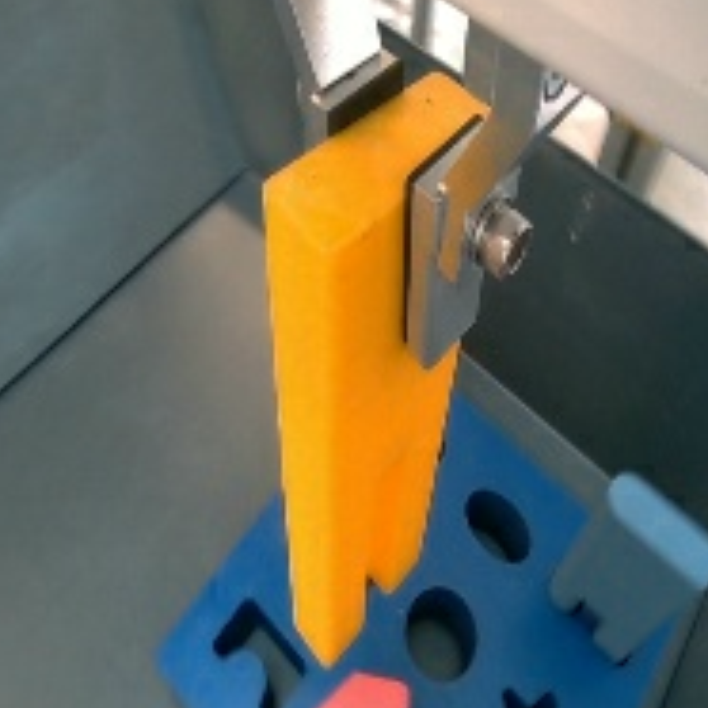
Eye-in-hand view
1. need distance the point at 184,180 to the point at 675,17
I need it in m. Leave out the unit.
0.528
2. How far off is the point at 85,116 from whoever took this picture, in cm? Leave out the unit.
50.6
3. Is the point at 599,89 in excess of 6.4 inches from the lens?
No
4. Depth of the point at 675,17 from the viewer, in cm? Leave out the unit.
6.5
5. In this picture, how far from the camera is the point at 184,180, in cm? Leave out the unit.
55.0
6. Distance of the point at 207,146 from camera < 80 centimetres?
Yes
